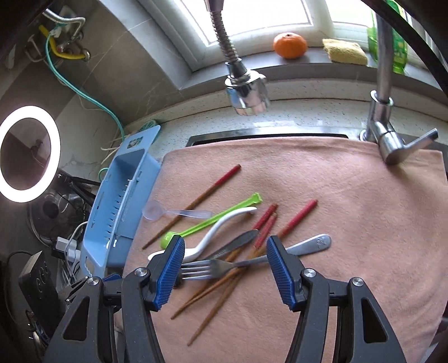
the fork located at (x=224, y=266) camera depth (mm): 198
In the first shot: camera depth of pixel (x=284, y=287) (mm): 75
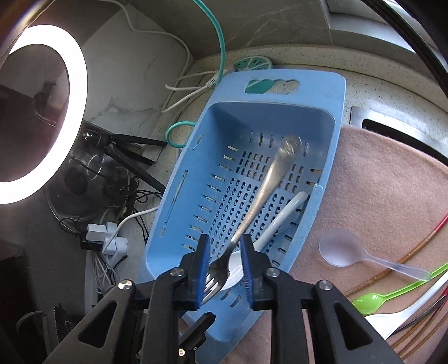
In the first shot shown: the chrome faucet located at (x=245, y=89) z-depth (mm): 170
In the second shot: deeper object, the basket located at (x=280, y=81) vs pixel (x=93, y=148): pixel (x=93, y=148)
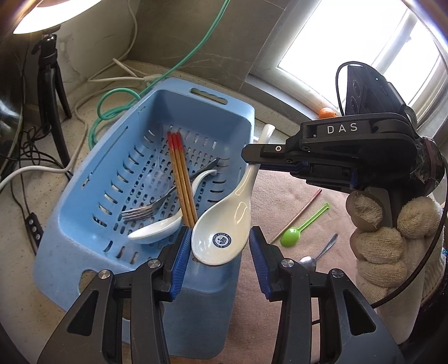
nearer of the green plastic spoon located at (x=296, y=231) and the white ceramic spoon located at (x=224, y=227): white ceramic spoon
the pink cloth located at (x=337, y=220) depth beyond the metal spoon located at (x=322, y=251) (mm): 59
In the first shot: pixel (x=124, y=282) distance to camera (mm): 64
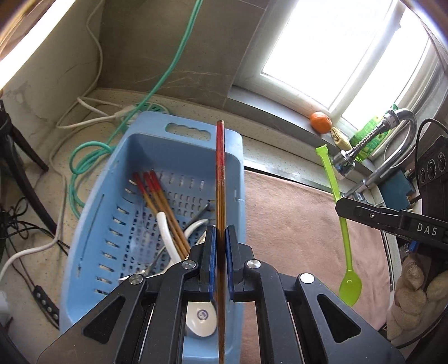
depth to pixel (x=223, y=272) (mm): 109
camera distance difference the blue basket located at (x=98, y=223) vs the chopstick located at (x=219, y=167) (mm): 25
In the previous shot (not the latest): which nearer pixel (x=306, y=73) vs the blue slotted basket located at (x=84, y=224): blue slotted basket located at (x=84, y=224)
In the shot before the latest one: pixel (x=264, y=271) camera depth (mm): 77
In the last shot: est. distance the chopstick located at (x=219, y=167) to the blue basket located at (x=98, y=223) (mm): 157
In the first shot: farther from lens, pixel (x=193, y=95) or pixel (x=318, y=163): pixel (x=193, y=95)
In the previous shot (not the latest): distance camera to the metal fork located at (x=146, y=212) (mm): 204
